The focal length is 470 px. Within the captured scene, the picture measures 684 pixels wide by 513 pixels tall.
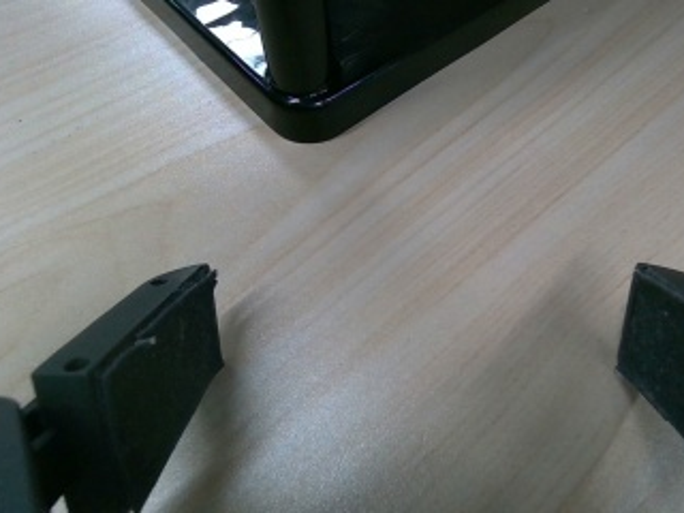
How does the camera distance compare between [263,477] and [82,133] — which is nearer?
[263,477]

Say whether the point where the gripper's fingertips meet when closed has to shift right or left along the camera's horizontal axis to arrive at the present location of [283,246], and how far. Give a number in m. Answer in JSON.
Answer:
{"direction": "left", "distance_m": 0.032}

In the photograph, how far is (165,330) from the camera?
2.87 inches

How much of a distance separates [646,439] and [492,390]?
32mm

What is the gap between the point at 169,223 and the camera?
120 millimetres

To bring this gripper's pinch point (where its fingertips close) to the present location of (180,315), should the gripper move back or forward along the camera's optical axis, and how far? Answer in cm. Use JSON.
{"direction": "back", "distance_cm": 3.6}

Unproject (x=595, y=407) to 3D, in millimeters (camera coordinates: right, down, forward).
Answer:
(53, 31, 93)

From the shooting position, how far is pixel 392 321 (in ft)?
0.34

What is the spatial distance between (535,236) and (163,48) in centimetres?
12.6

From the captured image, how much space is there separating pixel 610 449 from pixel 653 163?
0.253 ft

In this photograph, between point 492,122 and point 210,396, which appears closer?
point 210,396

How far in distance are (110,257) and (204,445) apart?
2.03 inches

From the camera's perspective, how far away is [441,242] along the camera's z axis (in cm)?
11.3

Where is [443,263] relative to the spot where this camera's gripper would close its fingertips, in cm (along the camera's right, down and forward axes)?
(0.7, -0.6, -0.3)

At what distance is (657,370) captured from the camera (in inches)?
2.98

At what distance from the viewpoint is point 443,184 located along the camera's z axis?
0.395ft

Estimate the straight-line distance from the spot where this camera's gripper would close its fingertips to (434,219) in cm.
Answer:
1.8

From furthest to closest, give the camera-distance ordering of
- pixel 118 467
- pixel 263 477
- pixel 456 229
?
1. pixel 456 229
2. pixel 263 477
3. pixel 118 467

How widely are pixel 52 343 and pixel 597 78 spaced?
161 mm

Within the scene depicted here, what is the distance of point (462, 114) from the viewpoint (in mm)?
131

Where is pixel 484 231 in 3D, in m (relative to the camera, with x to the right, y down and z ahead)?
(0.035, -0.006, 0.113)

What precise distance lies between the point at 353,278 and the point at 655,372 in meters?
0.06

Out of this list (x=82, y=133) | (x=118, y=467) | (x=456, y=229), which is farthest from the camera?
(x=82, y=133)

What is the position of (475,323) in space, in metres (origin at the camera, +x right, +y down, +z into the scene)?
(0.030, 0.015, 0.103)

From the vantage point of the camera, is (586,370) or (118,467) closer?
(118,467)

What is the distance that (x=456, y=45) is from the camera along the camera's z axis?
0.451ft

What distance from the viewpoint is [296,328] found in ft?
0.34
